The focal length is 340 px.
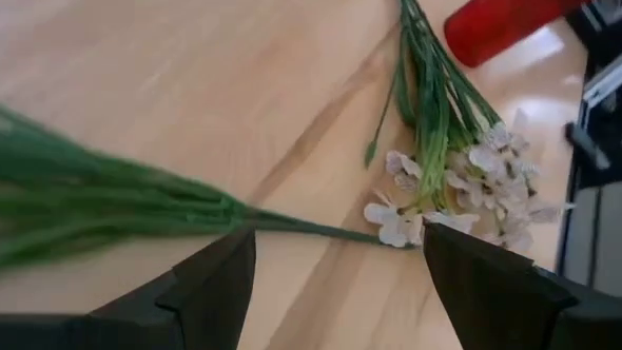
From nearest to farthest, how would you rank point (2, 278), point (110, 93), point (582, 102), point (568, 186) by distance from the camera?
point (2, 278) < point (110, 93) < point (568, 186) < point (582, 102)

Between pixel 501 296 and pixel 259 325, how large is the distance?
10.8 centimetres

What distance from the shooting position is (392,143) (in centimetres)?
22.6

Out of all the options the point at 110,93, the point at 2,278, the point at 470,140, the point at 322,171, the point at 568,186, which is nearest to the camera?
the point at 2,278

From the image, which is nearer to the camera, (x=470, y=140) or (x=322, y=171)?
(x=322, y=171)

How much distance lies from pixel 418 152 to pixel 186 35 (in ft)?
0.50

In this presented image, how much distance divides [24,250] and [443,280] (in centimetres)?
13.5

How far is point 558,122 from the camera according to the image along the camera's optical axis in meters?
0.38

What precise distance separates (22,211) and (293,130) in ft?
0.40

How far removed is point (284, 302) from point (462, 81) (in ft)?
0.61

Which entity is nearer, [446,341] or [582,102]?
[446,341]

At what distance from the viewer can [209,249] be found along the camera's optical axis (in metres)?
0.08

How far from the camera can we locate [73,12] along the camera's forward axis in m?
0.14

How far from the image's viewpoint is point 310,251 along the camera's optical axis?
17.2 cm

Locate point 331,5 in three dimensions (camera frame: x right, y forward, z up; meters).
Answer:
(0.014, 0.230, 0.113)

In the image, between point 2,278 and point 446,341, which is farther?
point 446,341

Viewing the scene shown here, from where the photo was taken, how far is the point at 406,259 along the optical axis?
20.5 centimetres

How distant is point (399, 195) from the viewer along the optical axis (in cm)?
21.6

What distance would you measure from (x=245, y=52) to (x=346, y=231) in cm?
11.0

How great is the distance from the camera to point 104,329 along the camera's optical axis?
41 mm

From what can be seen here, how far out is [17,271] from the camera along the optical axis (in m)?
0.11

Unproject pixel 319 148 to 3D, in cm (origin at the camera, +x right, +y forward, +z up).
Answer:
(0.5, 19.3, 1.5)

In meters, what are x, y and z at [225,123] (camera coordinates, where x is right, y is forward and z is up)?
(-0.042, 0.166, 0.025)
